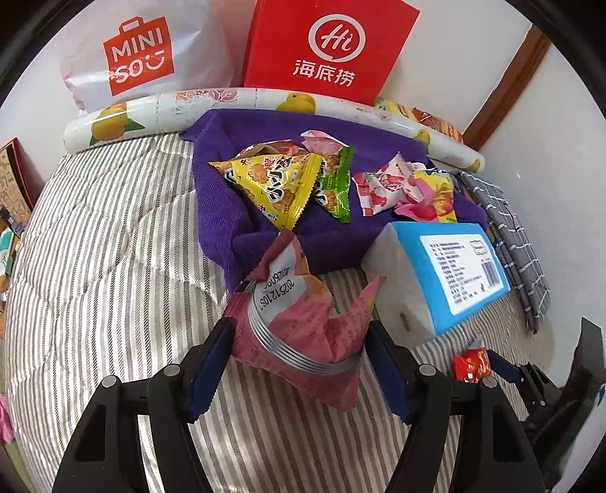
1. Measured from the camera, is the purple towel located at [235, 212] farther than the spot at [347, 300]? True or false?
False.
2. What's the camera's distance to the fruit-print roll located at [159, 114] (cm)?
The camera is 19.9 cm from the fruit-print roll located at [159, 114].
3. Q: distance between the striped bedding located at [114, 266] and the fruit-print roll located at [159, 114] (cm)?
Looks like 18.9 cm.
